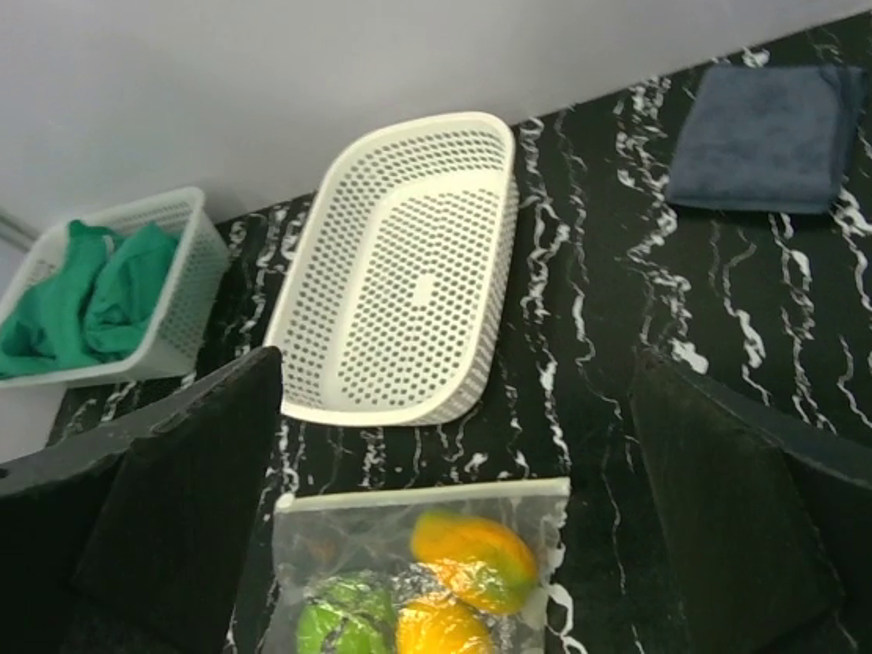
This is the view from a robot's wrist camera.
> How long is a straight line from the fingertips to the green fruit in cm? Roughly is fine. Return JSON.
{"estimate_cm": 40}
